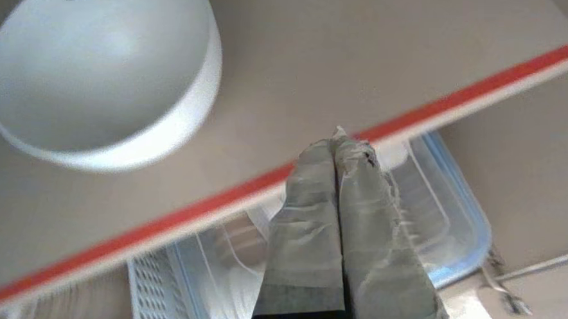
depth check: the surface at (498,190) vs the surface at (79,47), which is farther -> The surface at (498,190)
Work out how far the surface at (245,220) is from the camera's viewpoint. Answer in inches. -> 18.0 inches
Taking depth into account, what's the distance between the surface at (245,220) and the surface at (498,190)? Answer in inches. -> 10.3 inches
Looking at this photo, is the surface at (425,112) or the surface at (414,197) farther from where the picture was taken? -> The surface at (414,197)
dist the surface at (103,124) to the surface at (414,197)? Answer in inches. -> 12.9 inches
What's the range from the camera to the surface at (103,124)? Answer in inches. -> 9.4 inches
